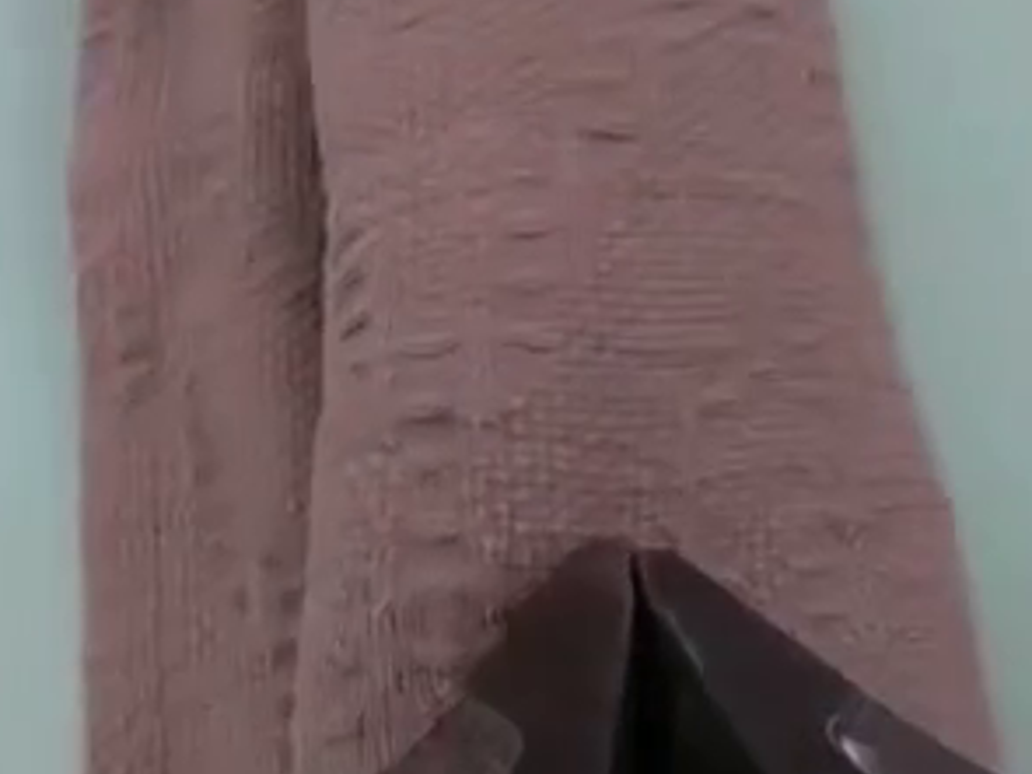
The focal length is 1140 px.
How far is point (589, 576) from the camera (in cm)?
9.9
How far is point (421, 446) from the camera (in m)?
0.111
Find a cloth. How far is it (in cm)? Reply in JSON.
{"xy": [488, 323], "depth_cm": 11.4}
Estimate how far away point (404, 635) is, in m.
0.105
